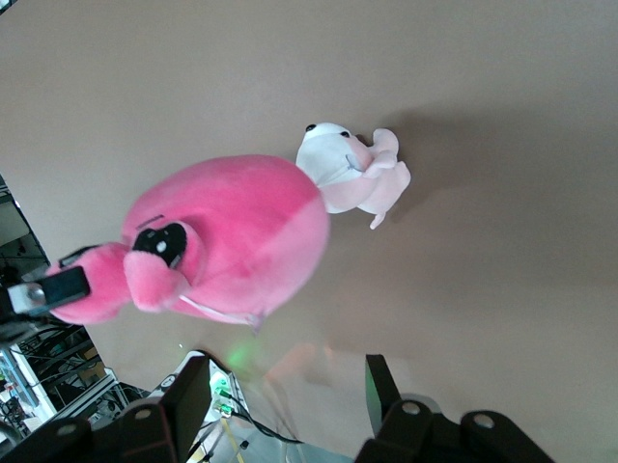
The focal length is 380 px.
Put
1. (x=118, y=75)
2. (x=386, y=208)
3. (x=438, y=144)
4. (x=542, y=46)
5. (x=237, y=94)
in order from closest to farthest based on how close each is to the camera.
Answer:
(x=542, y=46) < (x=438, y=144) < (x=386, y=208) < (x=237, y=94) < (x=118, y=75)

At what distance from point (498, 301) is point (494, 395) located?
19.2 cm

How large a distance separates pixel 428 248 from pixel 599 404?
13.37 inches

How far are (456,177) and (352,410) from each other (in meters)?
0.584

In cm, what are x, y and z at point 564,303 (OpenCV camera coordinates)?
(35.6, 9.9, 52.0)

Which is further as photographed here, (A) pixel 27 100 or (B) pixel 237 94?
(A) pixel 27 100

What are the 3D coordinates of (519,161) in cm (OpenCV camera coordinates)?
(26.8, -9.2, 47.7)

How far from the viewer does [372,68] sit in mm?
520

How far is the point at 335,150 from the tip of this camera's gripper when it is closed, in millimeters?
315

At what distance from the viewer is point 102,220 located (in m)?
1.043

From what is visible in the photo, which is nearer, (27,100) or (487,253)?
(487,253)

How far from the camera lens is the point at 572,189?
1.513ft

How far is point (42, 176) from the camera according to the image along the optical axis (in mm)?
1114

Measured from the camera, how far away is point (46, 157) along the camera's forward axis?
105.8cm

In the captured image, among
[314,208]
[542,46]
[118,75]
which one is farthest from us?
[118,75]

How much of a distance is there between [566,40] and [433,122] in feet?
0.540

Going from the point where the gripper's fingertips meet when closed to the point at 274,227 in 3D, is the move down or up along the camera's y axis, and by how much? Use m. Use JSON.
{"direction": "up", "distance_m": 0.065}

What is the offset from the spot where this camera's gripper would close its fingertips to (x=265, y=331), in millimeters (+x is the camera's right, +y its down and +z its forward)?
(-98, 172, 716)

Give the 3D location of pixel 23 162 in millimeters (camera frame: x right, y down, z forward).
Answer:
(-885, -217, 1139)

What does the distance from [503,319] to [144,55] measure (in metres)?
0.797

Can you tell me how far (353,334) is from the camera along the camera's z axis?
0.743m

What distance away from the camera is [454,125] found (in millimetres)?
498

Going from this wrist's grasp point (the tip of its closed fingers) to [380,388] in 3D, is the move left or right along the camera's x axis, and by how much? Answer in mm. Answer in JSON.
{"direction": "right", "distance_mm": 34}

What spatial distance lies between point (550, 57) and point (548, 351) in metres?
0.412

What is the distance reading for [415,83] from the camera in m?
0.501

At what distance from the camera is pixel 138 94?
769mm

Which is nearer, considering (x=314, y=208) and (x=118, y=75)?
(x=314, y=208)
